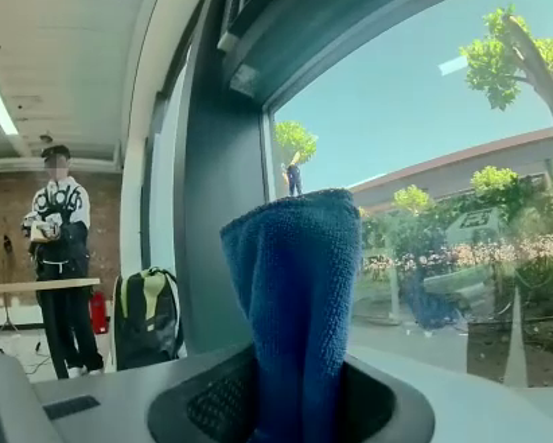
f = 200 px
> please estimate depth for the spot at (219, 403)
About 5.7 centimeters.
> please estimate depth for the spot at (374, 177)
About 20.0 centimeters.
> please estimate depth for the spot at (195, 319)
About 19.5 centimeters.
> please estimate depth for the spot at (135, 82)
About 178.5 centimeters.
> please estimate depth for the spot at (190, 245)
About 21.2 centimeters.
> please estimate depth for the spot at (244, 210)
About 26.6 centimeters.
